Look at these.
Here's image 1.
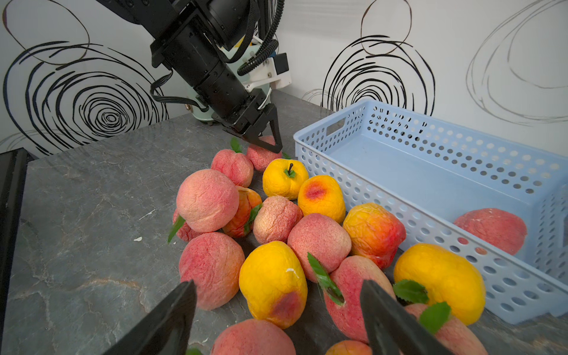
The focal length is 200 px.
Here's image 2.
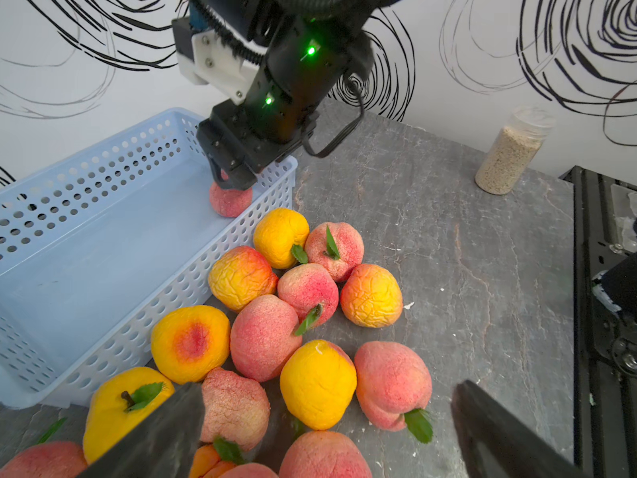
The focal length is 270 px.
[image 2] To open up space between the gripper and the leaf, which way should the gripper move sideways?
Left.

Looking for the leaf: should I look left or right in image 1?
Right.

